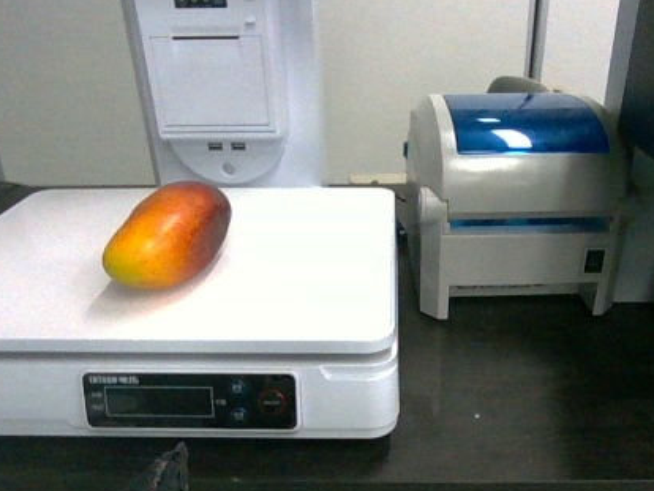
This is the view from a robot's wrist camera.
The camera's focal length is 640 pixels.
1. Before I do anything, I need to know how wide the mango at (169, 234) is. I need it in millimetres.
60 millimetres
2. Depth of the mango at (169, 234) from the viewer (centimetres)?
40.9 centimetres
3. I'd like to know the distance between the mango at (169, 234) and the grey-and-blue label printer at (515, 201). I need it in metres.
0.267 metres
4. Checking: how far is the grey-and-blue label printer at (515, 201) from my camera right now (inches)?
20.2 inches
